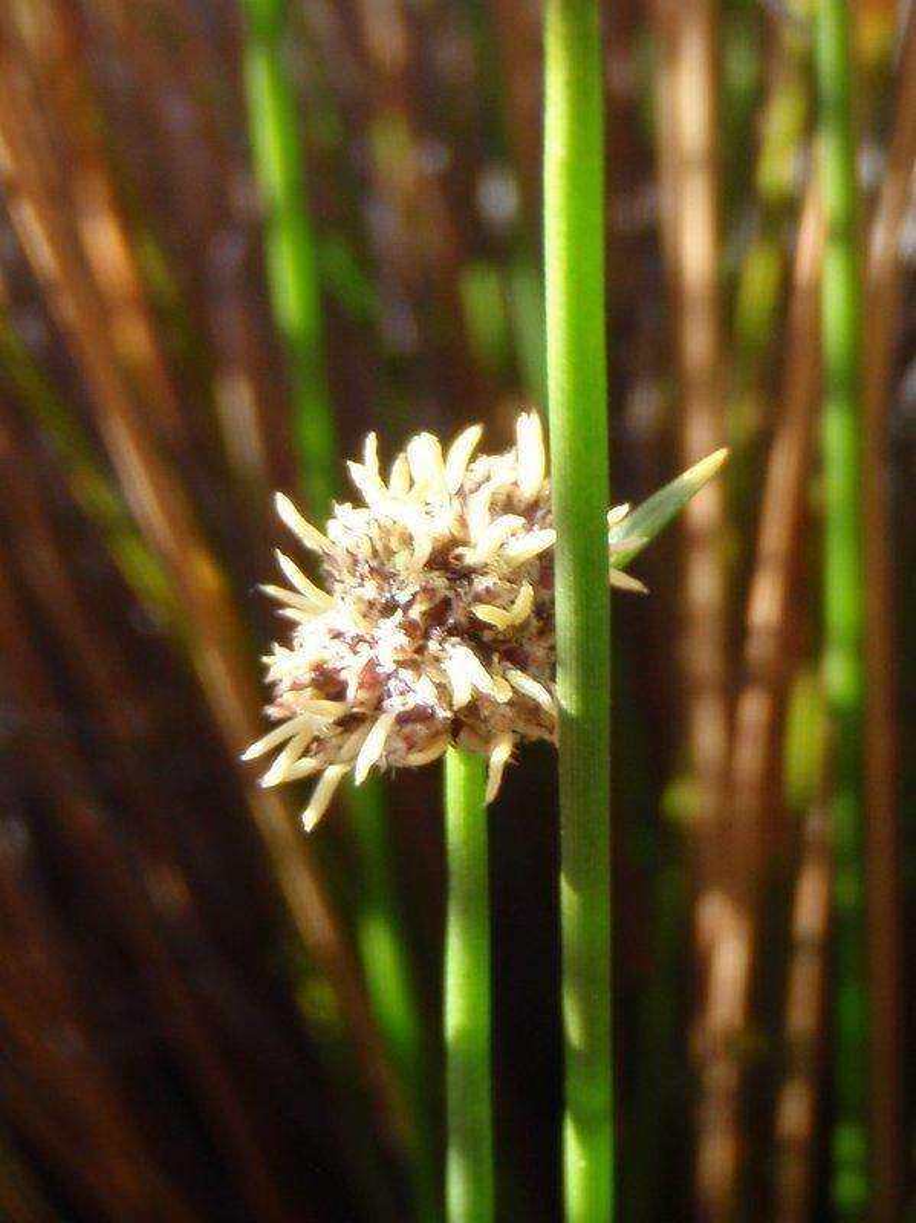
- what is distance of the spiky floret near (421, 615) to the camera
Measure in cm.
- It's roughly 8.9 cm from the lens.
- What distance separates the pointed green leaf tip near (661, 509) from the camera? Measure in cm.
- Looks like 8.8 cm.
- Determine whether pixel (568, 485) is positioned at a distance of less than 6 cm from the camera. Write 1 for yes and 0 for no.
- 0
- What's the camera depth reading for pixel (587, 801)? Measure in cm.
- 8.8 cm or so.
